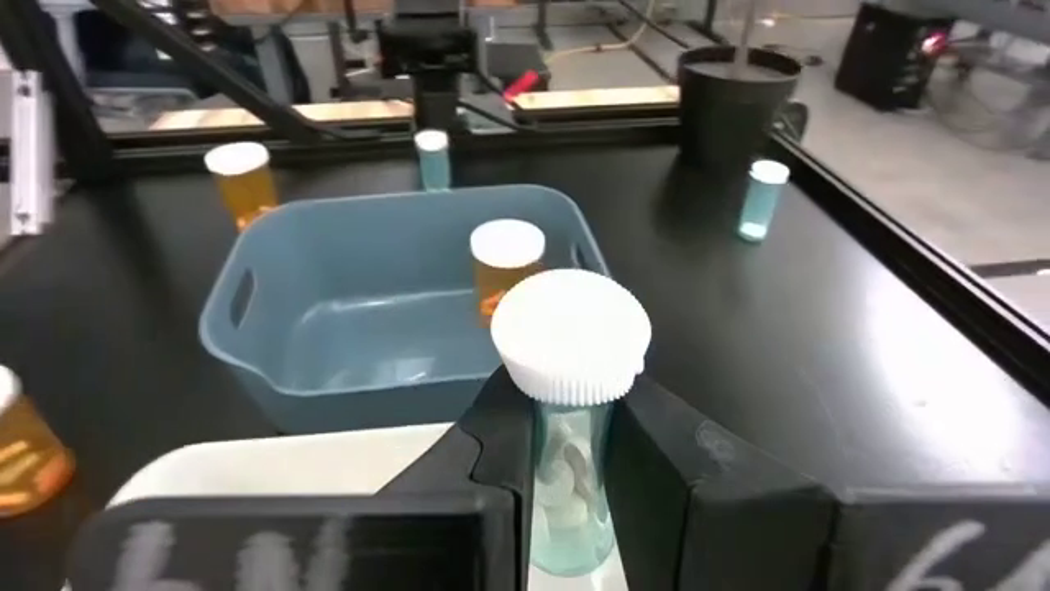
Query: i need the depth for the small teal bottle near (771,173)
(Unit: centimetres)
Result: 41.5 cm
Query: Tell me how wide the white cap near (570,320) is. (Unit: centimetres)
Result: 2.4 cm
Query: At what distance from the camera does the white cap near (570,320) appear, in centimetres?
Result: 8.5 cm
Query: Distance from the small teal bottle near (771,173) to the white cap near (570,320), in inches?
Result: 15.4 in
